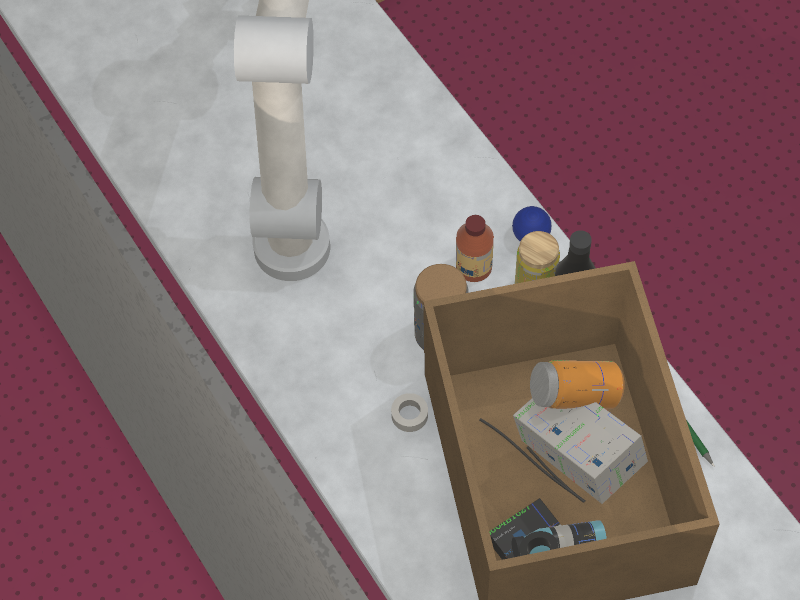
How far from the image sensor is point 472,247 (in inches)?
99.02

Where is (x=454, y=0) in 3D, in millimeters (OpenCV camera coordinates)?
(121, -666, 3769)

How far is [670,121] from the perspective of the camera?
3.59 m

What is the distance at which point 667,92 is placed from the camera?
3.63 meters

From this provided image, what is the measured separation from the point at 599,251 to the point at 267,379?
1.12m

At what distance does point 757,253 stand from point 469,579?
4.369ft

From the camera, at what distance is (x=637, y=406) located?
8.065 feet

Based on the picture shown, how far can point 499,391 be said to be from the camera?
249.7cm

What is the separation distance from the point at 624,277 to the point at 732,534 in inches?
15.48

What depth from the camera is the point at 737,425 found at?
3238 mm

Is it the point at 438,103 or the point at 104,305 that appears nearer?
the point at 104,305

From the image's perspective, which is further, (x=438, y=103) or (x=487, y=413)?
(x=438, y=103)

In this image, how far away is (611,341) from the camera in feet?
8.28

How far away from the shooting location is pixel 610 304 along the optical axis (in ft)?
7.95

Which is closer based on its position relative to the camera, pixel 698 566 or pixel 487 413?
pixel 698 566

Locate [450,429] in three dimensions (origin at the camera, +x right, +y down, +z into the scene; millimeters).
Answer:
(68, 175, 2287)

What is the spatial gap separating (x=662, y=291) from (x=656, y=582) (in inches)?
46.13
